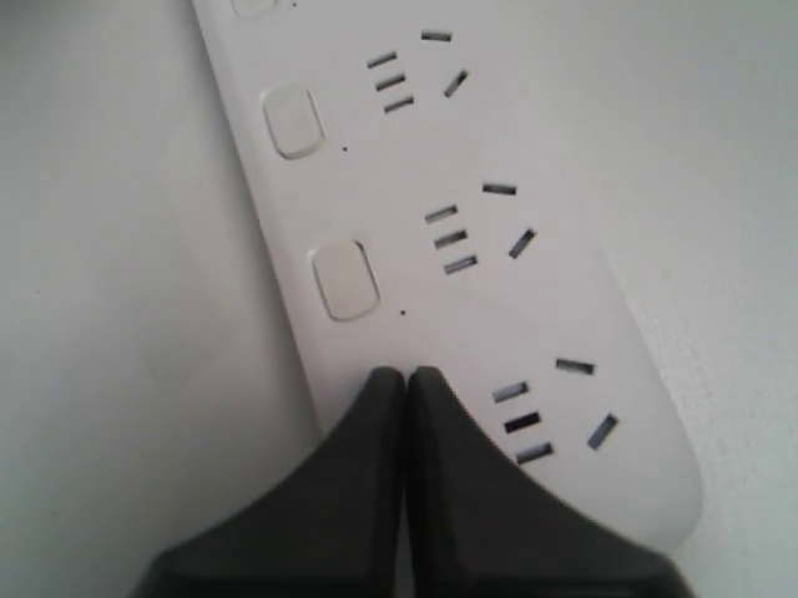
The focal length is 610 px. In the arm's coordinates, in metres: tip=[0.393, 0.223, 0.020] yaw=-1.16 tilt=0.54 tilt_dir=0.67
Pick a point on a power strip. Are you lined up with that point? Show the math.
Power strip: at (428, 242)
Spot straight below the gripper: (423, 429)
Gap right in the image ~ 0.003 m
Gap up in the image ~ 0.044 m
Image right, in the arm's axes = (cos(yaw), sin(yaw)) = (cos(-1.16), sin(-1.16)) = (0.399, -0.917)
Image up, in the arm's axes = (-sin(yaw), cos(yaw)) = (0.917, 0.399)
Move = gap right * image right + gap up * image up = 0.003 * (0.399, -0.917) + 0.044 * (0.917, 0.399) = (0.042, 0.015) m
Target = tip + move = (0.393, 0.223) + (0.042, 0.015) = (0.435, 0.238) m
Distance to move = sqrt(0.042**2 + 0.015**2) = 0.045 m
Lined up (within 0.02 m)? 0.045 >= 0.02, so no
